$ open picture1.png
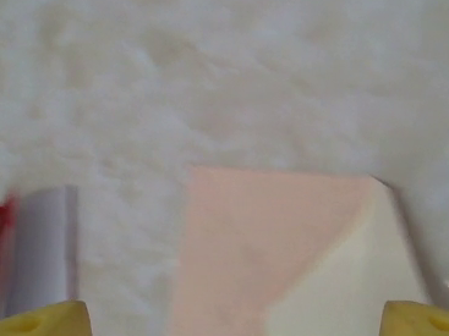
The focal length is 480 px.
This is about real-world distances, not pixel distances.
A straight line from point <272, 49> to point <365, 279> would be 139 millimetres long.
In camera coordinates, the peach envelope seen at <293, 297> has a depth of 250 millimetres.
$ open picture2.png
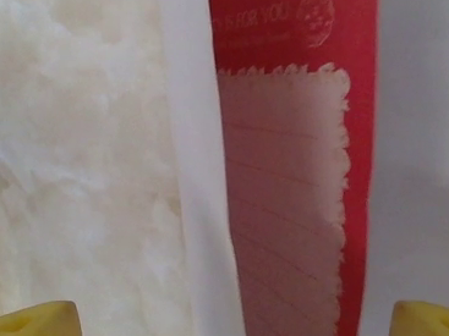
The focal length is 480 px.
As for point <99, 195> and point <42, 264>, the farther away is point <42, 264>.
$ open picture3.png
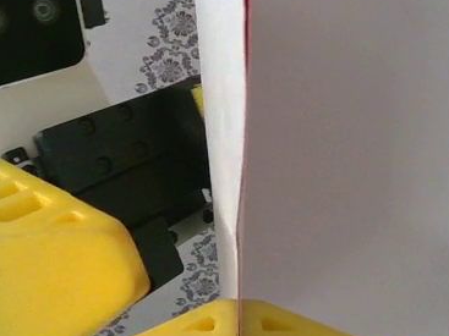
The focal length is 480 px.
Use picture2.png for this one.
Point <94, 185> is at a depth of 177 millimetres.
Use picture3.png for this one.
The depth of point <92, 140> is 171 millimetres.
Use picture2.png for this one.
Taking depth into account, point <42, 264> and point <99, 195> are 52 millimetres apart.
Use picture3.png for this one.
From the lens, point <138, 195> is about 181 millimetres away.
